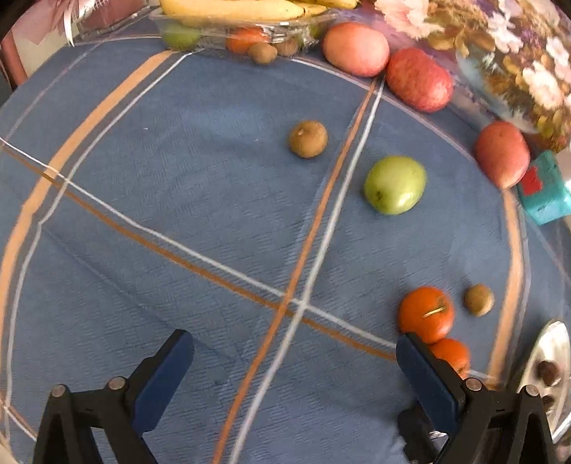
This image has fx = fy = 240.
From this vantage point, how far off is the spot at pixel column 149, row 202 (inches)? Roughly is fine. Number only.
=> 5
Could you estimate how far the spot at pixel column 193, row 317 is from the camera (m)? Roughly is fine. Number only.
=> 0.12
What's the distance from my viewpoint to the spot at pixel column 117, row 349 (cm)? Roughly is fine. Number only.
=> 11
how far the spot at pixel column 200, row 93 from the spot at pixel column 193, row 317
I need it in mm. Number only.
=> 177
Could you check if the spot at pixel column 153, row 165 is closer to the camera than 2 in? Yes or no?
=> No.
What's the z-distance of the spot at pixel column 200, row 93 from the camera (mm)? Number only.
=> 176
